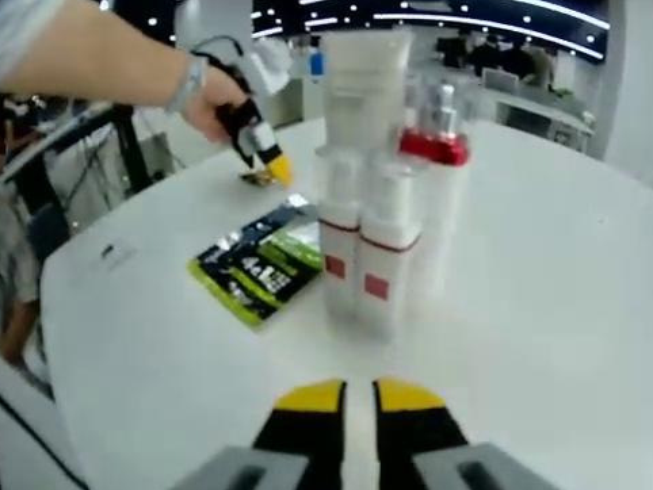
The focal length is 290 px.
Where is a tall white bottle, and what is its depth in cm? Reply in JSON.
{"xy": [390, 226], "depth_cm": 13.6}
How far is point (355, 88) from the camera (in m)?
0.144
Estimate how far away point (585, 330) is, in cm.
19.3
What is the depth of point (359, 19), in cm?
360.1
